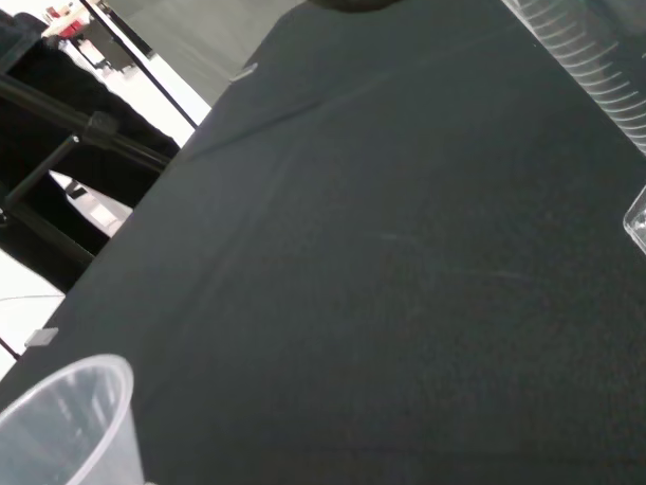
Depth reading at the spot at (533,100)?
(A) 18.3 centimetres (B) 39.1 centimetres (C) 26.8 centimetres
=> B
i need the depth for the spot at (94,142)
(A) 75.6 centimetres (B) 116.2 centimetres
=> A
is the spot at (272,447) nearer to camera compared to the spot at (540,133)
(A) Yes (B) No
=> A
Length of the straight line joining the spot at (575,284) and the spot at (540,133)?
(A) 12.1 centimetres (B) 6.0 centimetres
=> A
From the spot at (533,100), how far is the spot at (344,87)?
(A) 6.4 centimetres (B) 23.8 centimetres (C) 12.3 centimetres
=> B
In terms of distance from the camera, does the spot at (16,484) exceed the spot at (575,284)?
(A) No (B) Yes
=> A
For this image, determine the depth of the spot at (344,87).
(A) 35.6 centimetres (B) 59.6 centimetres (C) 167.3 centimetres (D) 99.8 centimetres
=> B
